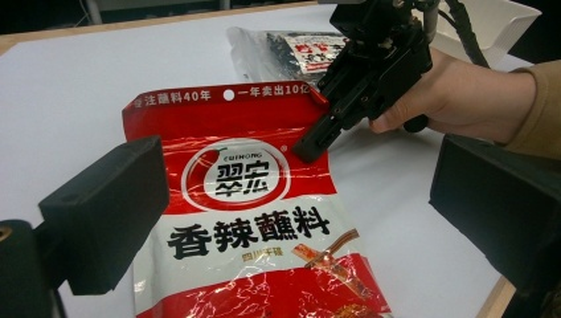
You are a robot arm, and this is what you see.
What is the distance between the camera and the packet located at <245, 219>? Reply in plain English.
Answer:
The estimated depth of the packet located at <245, 219> from the camera is 20.4 cm.
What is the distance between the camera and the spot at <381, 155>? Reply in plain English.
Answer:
The estimated depth of the spot at <381, 155> from the camera is 28.6 cm.
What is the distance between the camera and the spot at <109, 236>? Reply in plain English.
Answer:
The estimated depth of the spot at <109, 236> from the camera is 6.2 cm.
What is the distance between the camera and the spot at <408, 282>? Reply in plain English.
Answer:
The estimated depth of the spot at <408, 282> from the camera is 19.4 cm.
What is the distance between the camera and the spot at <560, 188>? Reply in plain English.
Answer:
The estimated depth of the spot at <560, 188> from the camera is 5.4 cm.
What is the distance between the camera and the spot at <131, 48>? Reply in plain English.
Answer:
The estimated depth of the spot at <131, 48> from the camera is 37.2 cm.
